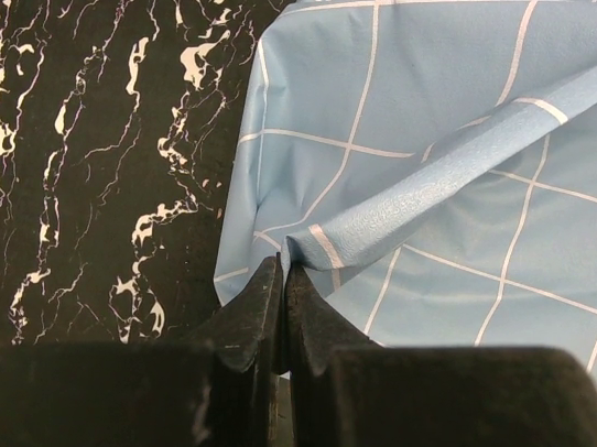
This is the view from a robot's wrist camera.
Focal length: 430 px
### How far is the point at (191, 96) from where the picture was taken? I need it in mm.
365 millimeters

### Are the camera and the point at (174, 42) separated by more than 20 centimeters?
yes

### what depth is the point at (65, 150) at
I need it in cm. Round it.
37 centimeters

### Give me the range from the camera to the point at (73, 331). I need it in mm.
361 millimeters

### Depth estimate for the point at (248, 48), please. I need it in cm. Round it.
36 centimeters

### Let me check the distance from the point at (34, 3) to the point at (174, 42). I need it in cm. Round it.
14 centimeters

